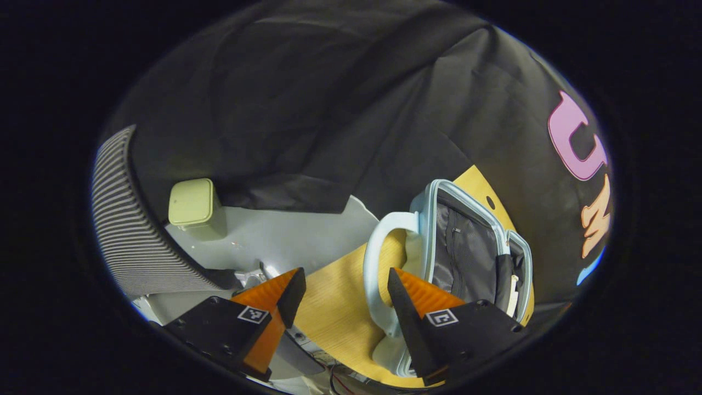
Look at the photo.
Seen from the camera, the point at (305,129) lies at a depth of 49.6 cm.
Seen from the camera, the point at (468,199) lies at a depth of 26.2 cm.
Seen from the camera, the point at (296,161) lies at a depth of 63.8 cm.
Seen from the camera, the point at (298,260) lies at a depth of 79.0 cm.
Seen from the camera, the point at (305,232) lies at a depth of 88.3 cm.
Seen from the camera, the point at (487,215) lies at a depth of 27.2 cm.
